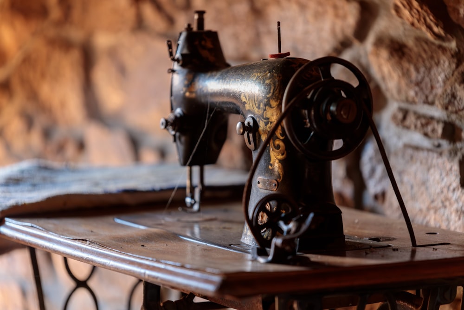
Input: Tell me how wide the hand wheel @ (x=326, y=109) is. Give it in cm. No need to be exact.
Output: 12
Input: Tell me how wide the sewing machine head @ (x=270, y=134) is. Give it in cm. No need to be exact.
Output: 33
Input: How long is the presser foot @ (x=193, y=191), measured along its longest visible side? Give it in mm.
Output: 73
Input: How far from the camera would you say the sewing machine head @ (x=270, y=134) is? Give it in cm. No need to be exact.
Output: 112
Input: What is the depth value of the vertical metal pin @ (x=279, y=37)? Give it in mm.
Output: 1220
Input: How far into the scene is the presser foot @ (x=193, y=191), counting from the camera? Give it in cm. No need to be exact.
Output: 150
